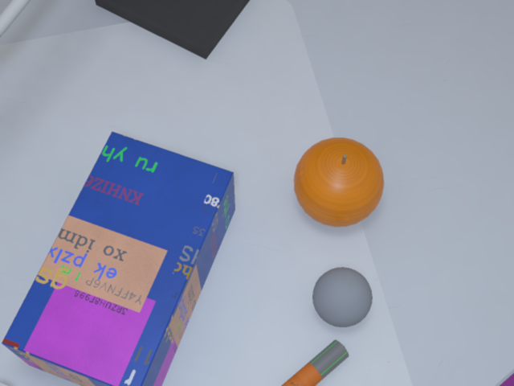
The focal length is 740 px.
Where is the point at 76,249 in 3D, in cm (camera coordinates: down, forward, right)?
(3.5, 46.1, -11.2)

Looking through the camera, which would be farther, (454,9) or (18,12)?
(454,9)

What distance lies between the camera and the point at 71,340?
17.20 inches

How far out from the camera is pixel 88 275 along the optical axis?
45.4 cm

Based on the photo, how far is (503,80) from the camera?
1.947 feet

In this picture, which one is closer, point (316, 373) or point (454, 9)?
point (316, 373)

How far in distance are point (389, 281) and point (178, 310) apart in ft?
0.51

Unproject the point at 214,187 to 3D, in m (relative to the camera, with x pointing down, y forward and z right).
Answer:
(-0.003, 0.480, -0.027)

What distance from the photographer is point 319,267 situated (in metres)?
0.52

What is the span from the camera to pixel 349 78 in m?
0.59

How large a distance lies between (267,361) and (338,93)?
8.65 inches

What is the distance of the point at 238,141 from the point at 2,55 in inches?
8.20

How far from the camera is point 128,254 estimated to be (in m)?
0.46

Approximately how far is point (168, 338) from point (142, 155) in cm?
12.1

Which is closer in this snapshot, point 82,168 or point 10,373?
point 10,373

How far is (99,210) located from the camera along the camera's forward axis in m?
0.47

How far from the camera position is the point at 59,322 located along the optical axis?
44.1cm
